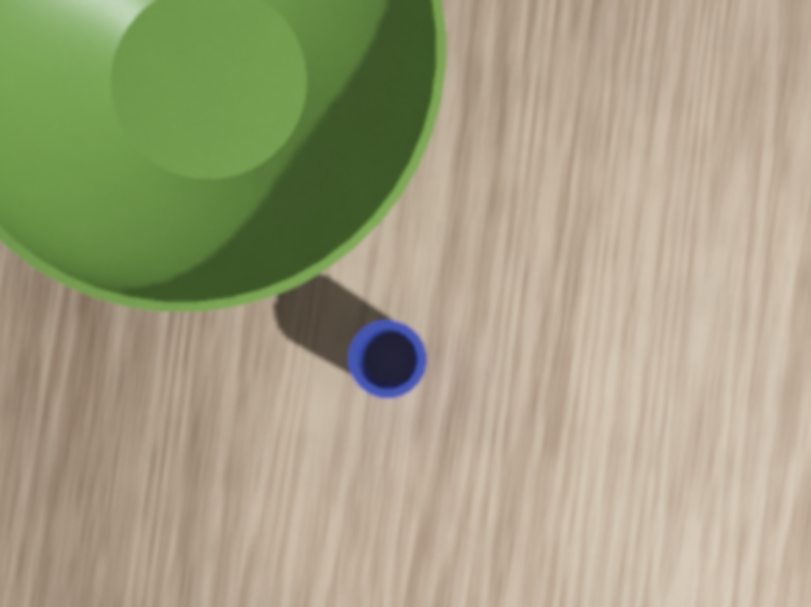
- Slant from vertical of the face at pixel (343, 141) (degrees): 55
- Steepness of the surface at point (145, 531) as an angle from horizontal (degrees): 0
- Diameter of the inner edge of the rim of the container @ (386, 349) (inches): 1.0
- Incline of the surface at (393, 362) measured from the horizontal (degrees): 0
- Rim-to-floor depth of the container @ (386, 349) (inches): 1.6
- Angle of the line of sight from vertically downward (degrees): 3
